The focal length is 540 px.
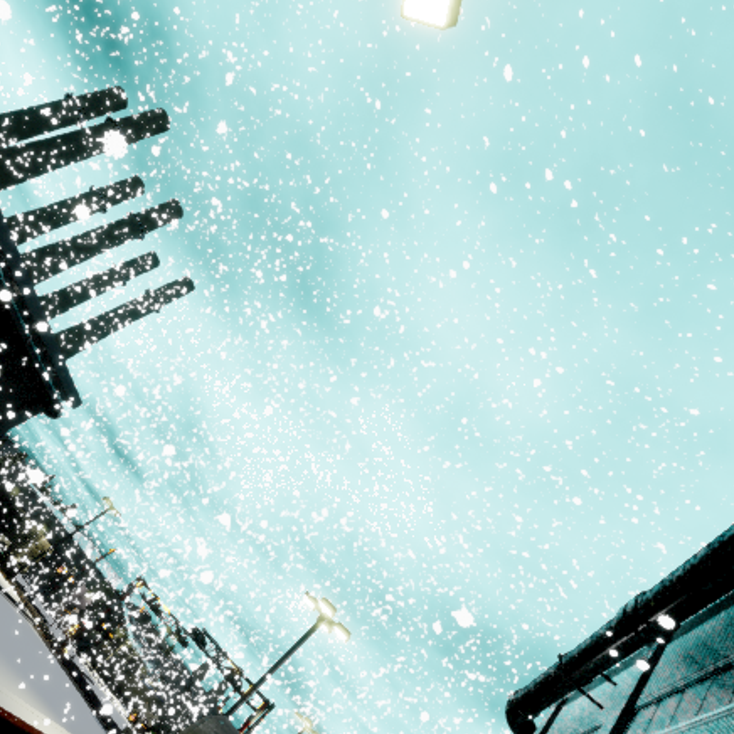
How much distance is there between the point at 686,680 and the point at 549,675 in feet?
21.2

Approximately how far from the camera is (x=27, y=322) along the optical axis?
30779 millimetres

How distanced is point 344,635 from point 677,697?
1114cm

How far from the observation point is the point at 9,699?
547 inches

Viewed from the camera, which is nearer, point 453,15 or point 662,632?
point 453,15

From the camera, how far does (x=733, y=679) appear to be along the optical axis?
1178cm

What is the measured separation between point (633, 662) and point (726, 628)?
531cm

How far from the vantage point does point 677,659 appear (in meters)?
15.0

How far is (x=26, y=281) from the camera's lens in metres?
28.5

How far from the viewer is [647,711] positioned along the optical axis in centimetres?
1445

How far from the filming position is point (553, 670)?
61.1 ft

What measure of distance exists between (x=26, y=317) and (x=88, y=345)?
22.2 meters

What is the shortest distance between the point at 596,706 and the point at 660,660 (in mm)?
3664

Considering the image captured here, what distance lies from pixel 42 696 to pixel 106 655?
202 ft

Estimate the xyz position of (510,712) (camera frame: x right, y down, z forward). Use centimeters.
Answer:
(585, 1449, 2148)

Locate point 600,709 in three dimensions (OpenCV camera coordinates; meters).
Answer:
(7.63, 11.50, 17.53)

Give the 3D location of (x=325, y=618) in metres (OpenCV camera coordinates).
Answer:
(-1.76, 10.25, 20.52)

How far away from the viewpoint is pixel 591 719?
17.5m

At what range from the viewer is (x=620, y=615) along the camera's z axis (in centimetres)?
1525
